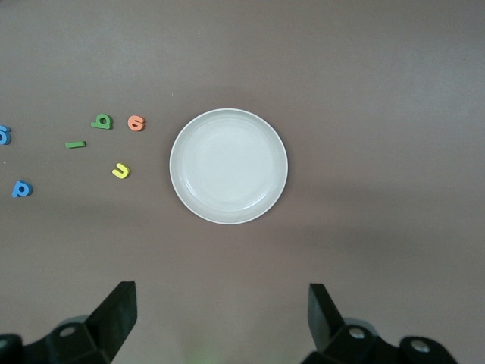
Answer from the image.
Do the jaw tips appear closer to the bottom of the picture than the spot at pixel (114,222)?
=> yes
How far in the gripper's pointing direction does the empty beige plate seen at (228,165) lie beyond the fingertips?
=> approximately 360 mm
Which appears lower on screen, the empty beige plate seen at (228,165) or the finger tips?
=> the finger tips
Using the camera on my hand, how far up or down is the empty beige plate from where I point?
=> up 49 mm
